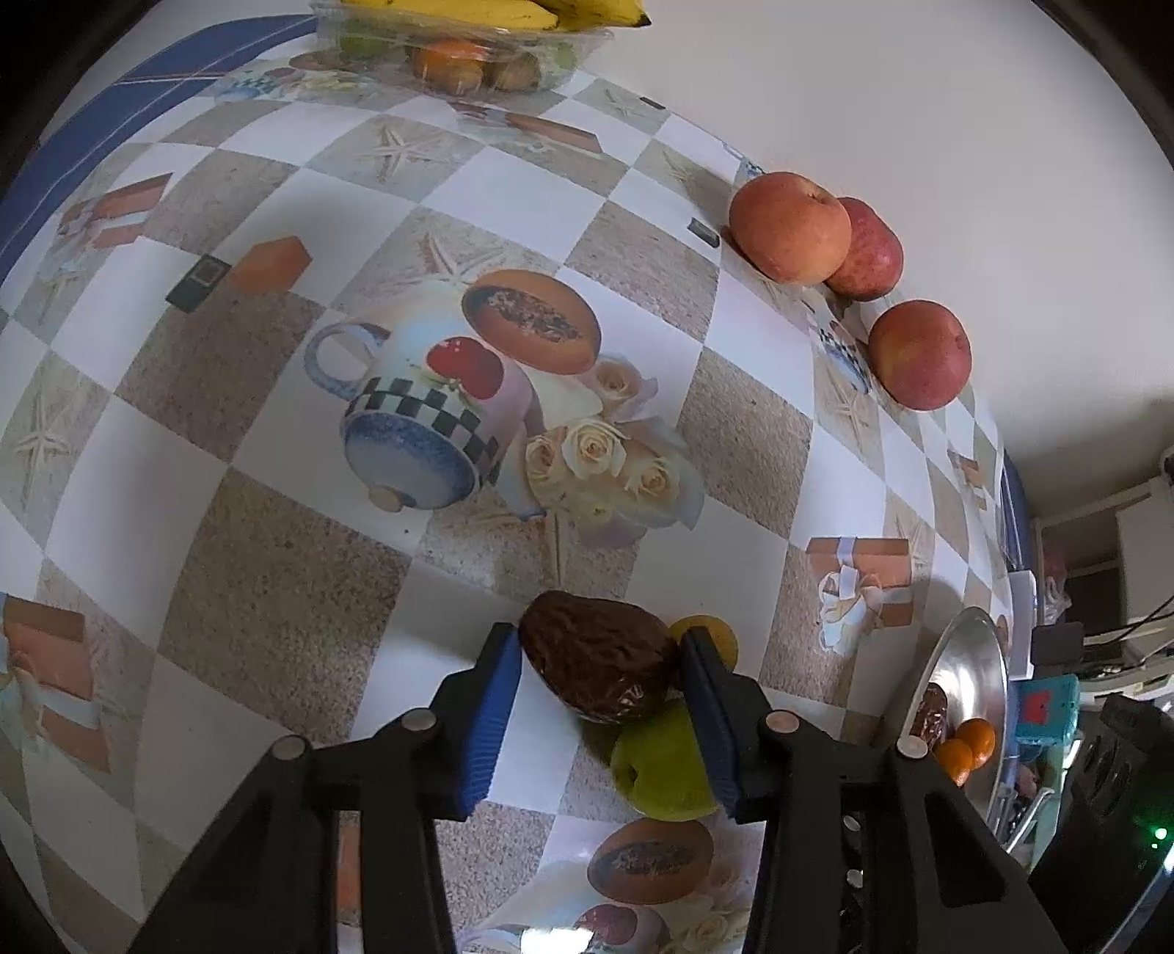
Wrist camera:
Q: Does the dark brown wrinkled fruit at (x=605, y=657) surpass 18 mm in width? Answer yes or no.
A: Yes.
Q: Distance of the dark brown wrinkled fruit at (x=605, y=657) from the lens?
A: Approx. 108 mm.
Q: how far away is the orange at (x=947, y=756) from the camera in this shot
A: Approx. 189 mm.
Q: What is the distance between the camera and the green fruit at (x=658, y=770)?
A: Approx. 106 mm.
